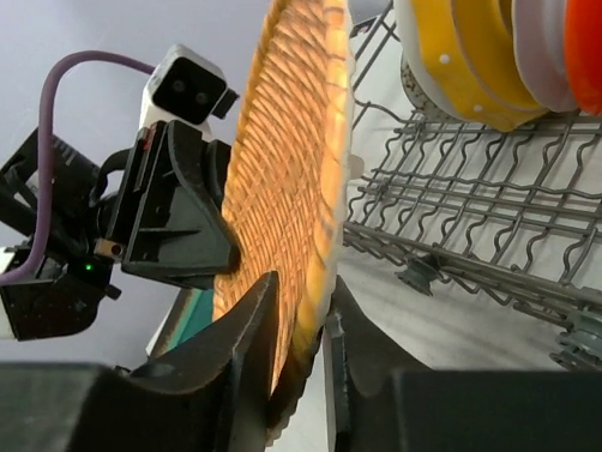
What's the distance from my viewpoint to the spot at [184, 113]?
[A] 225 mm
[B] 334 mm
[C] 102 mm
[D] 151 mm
B
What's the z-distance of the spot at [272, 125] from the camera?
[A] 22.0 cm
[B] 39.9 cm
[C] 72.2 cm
A
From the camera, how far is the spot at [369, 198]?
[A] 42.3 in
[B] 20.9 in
B
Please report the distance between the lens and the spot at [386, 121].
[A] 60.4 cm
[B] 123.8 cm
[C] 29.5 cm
A
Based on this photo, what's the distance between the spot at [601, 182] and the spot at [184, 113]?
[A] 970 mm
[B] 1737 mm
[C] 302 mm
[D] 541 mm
C
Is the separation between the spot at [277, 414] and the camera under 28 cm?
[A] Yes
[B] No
A
